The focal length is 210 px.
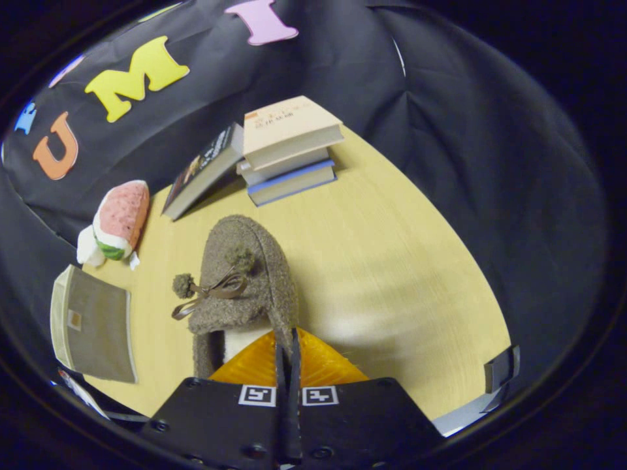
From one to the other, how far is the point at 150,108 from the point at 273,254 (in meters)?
0.75

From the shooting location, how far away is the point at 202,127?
54.6 cm

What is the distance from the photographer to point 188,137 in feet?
1.81

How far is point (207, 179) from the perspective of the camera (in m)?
0.37

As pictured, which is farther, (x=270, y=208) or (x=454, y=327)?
(x=270, y=208)

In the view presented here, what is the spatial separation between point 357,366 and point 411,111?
0.92m

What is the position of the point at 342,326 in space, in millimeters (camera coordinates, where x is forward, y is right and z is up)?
(226, 36, -123)

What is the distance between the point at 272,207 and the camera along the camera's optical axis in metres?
0.38

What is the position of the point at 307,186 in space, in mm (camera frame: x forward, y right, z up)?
(383, -9, 104)

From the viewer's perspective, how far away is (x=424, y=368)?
0.537 feet

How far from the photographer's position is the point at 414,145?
74.0 centimetres

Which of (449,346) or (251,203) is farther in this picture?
(251,203)

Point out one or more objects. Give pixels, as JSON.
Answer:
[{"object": "pom-pom bow", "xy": [240, 281]}]

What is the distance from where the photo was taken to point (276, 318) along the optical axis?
125 mm

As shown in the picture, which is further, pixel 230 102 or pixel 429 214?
pixel 230 102

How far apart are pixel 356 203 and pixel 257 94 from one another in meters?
0.56

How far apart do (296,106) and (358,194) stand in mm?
282

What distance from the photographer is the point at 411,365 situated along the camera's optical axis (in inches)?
6.76
